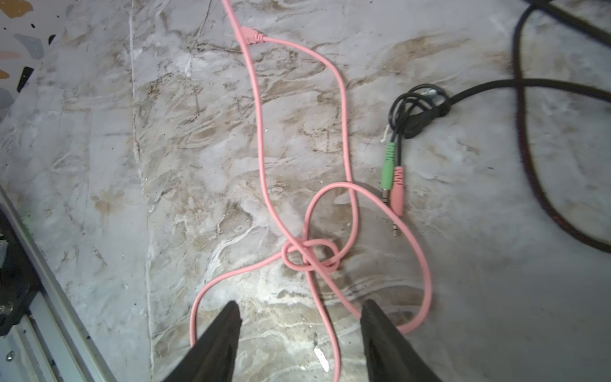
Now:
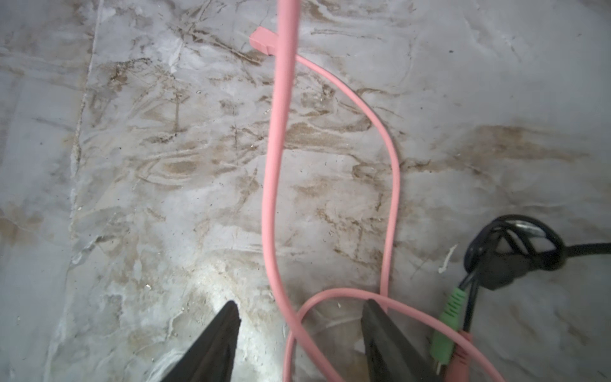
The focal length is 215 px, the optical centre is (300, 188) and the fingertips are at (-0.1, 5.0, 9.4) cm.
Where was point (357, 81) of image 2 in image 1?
[311, 41]
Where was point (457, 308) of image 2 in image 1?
[391, 154]
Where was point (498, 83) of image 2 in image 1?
[405, 12]
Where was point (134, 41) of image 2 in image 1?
[159, 64]
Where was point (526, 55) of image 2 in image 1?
out of view
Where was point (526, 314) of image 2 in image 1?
[439, 149]
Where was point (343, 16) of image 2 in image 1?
[295, 2]
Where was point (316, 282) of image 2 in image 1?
[304, 173]
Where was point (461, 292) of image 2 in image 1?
[391, 143]
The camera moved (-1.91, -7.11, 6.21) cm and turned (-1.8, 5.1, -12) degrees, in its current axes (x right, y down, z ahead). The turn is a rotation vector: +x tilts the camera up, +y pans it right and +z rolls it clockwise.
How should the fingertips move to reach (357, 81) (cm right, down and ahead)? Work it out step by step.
Same point in image 1: (311, 41)
Lens distortion: small, but non-square pixels can throw off triangulation
Depth by eye ≈ 15.3 cm
Right of the camera ≈ 4.1 cm
Down from the camera ≈ -7.2 cm
From the fingertips = (right, down, depth) - fingertips = (4.1, -7.2, 15.3) - (-0.1, 5.0, 9.4) = (4.2, -12.2, 5.9) cm
Is that point where the fingertips would close? no
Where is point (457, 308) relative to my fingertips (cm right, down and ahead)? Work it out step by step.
Same point in image 1: (391, 154)
Lens distortion: small
Corrected for the turn = (391, 154) rotated by (1.8, -5.1, 12) degrees = (375, 166)
Disparity in y = 166 - 308 = -142 px
Pixels from centre = 166 - 188 = -22 px
Depth = (focal length × move down - pixels from centre × move ahead) / disparity = (215 × (-7.11) - (-22) × 6.21) / (-142) = (-1528.65 - (-136.62)) / (-142) = -1392.03 / (-142) = 9.8 cm
Right of the camera ≈ 7.2 cm
Down from the camera ≈ 5.1 cm
From the fingertips = (right, down, depth) - fingertips = (7.2, 5.1, 9.8) - (-0.1, 5.0, 9.4) = (7.3, 0.1, 0.4) cm
Is that point where the fingertips would close? no
